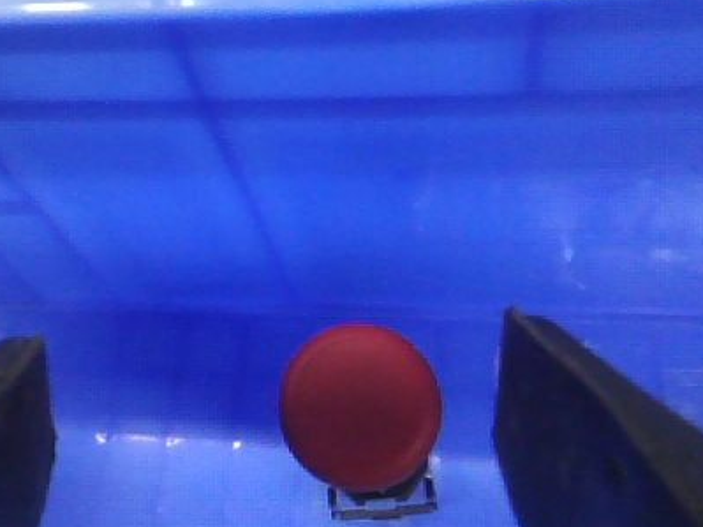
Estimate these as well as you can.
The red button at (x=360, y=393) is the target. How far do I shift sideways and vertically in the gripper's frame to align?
In the end effector's frame, pointing the fingers straight at the red button at (x=360, y=393) calls for a shift of 2.2 centimeters to the right and 5.2 centimeters down.

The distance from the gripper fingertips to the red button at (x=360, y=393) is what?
The fingertips are 9.0 centimeters from the red button at (x=360, y=393).

